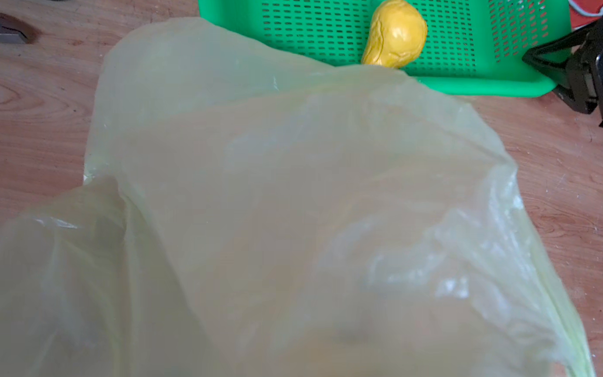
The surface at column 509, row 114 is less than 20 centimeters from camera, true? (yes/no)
No.
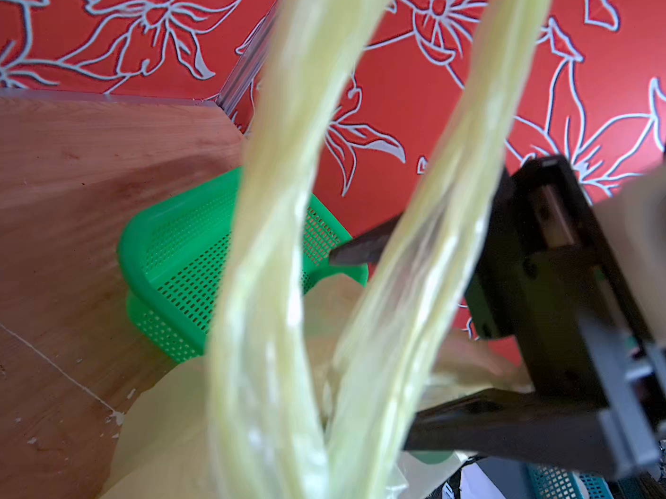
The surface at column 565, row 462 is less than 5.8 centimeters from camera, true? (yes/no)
No.
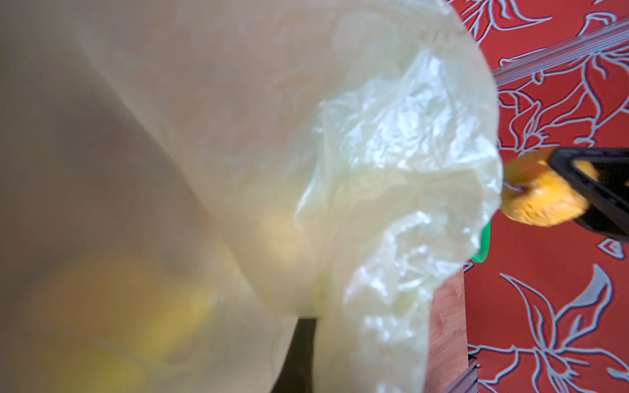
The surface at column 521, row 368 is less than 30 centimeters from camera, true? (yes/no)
No.
